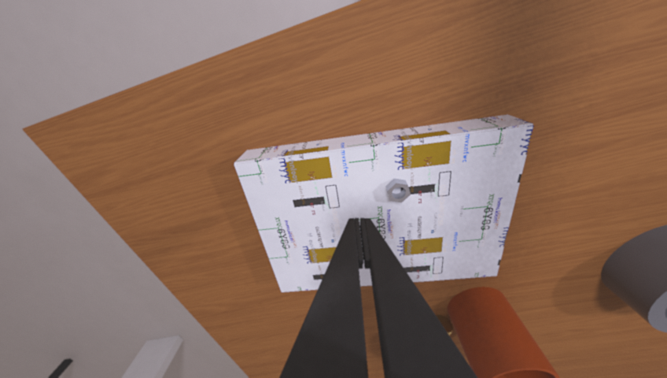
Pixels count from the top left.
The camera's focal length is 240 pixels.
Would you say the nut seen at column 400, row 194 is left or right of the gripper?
Right.
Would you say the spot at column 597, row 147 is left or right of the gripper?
Right.
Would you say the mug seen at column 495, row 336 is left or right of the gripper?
Right.
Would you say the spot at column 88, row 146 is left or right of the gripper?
Left.
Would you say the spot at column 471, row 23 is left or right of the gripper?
Right.
